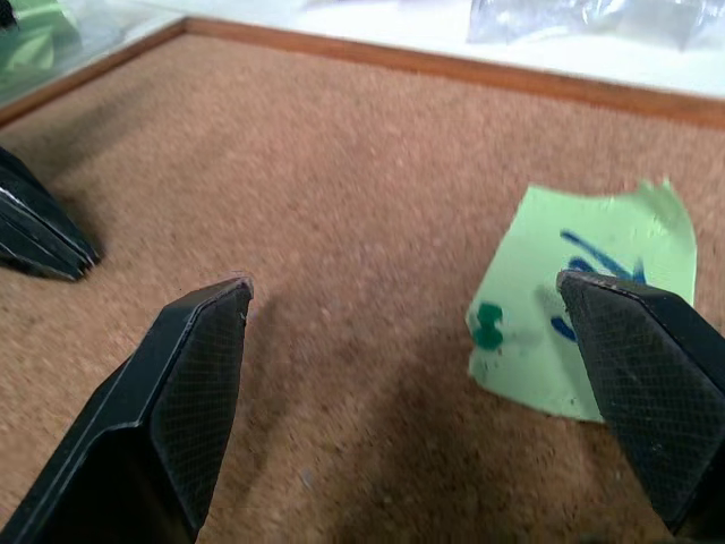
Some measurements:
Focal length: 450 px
Q1. From this vantage point, how far off is the green pin at (489, 324), in inches?
A1. About 4.6 in from the camera.

Q2. The surface at (120, 156) is how far from the green pin at (489, 324), in inches?
A2. 6.8 in or so.

Q3. Which is at a greater distance from the camera, the surface at (121, 60) or the surface at (596, 265)?
A3. The surface at (121, 60).

Q4. Distance from camera to the green note at (535, 306): does it exceed 2 in? Yes or no?
A4. yes

Q5. What distance is the surface at (120, 156) from the camera at, in inches?
A5. It's 7.7 in away.

